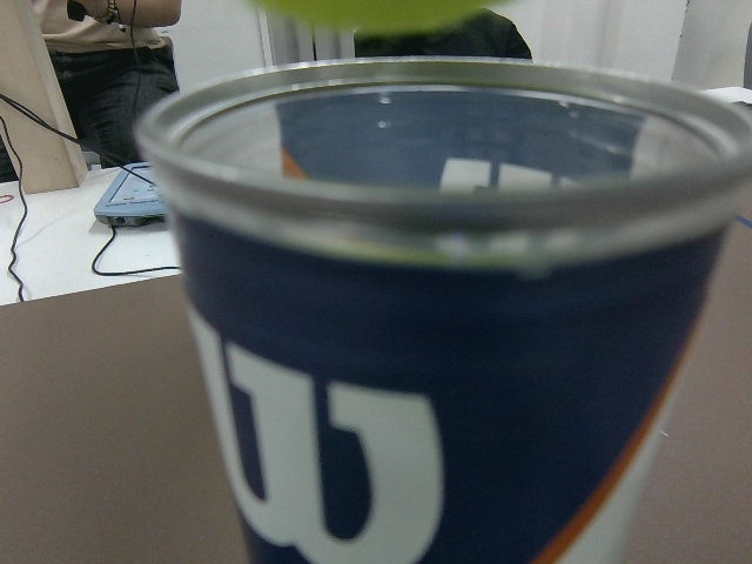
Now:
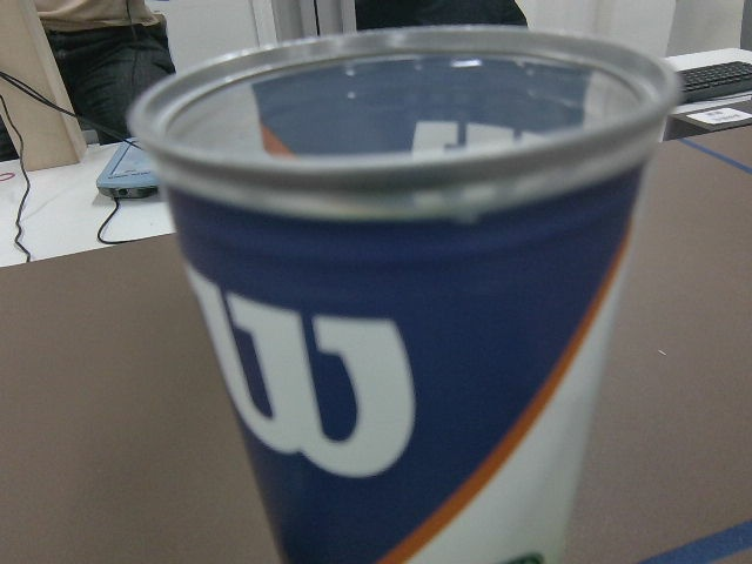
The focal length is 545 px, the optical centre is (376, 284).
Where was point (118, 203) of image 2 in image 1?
[115, 232]
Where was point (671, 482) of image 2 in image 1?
out of view
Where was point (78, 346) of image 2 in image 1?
[61, 400]
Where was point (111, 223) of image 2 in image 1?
[106, 253]
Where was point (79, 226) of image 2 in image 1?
[74, 254]
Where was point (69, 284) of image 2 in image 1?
[57, 329]
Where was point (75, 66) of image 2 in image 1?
[79, 88]
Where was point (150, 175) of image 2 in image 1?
[149, 203]
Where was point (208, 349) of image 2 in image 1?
[197, 409]
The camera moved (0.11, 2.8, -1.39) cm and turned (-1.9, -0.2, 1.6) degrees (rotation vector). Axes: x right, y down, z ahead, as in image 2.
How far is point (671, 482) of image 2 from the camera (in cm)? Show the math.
Same point in image 1: out of view, so can't triangulate
Estimated depth: about 25.8 cm
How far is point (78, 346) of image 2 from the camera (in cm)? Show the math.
Same point in image 1: (61, 400)
Lens distortion: small
Corrected for the turn = (61, 400) rotated by (1.9, 0.2, -1.6) degrees = (69, 390)
Parallax in y = 390 - 346 = 44 px
Pixels from centre = 390 - 284 = 106 px
Depth = (focal length * move down - pixels from centre * move ahead) / parallax = (545 * 2.8 - 106 * (-1.39)) / 44 = (1526 - (-147.34)) / 44 = 1673.34 / 44 = 38.0 cm
